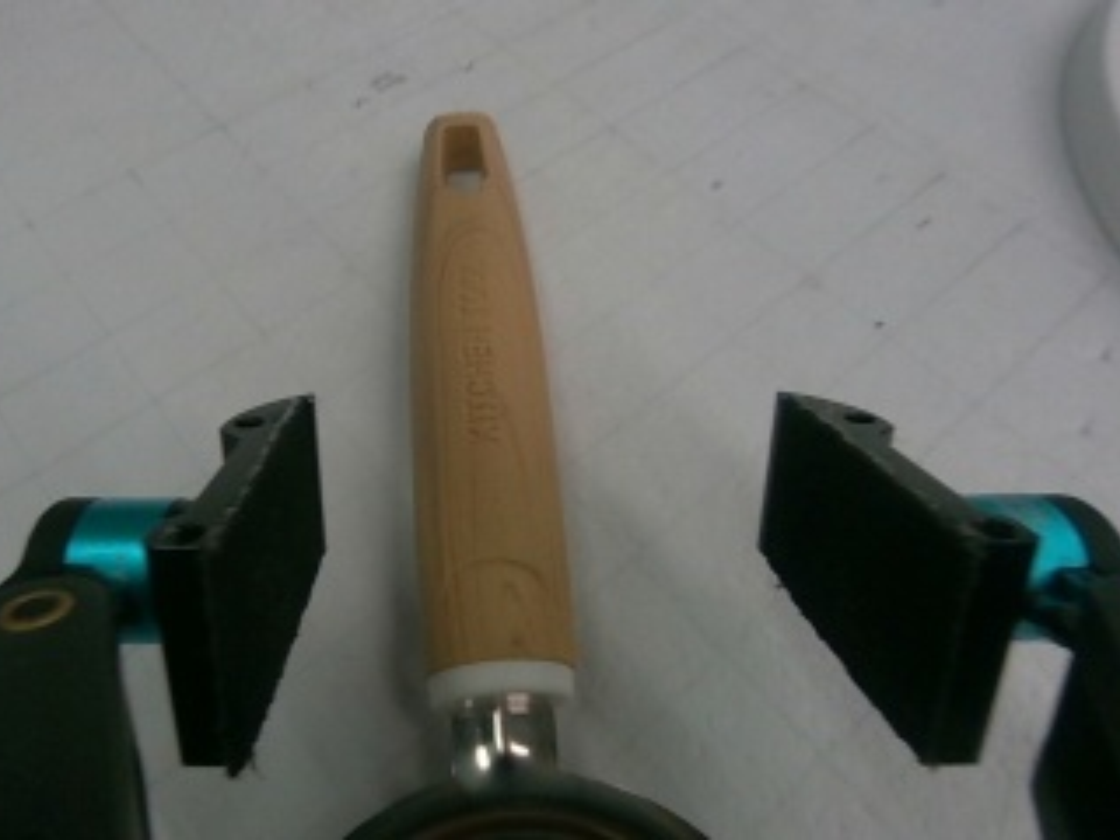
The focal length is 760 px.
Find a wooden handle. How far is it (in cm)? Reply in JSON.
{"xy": [488, 509], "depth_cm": 11.2}
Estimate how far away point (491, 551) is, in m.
0.108
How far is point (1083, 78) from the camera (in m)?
0.178
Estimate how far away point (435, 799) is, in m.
0.095
